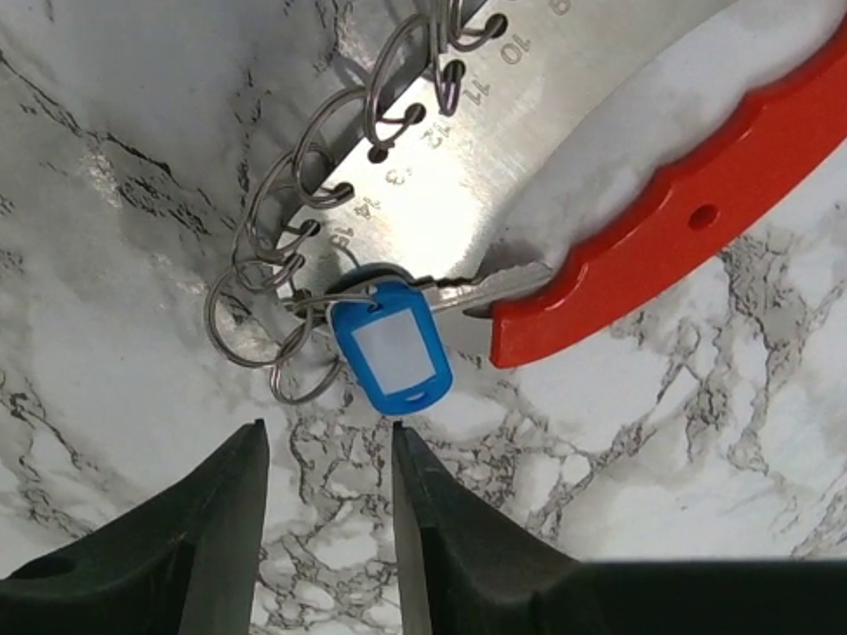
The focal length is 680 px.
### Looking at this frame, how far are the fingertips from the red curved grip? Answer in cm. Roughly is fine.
10

